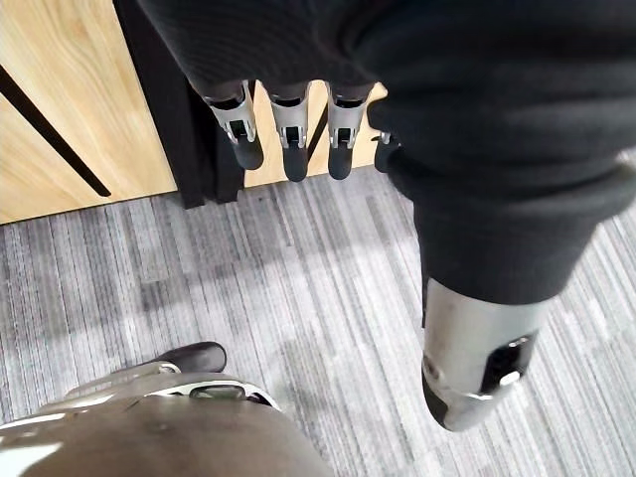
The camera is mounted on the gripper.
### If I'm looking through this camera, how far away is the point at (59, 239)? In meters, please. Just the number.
0.556

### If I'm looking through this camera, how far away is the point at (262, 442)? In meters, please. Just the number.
0.127

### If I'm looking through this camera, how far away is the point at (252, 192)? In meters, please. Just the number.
0.654

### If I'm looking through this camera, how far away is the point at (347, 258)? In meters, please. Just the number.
0.668

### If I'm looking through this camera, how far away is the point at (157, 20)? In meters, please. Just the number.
0.064

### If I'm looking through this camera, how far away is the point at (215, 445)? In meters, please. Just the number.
0.117

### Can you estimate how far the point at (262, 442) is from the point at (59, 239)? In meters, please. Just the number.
0.641

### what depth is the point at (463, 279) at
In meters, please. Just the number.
0.065

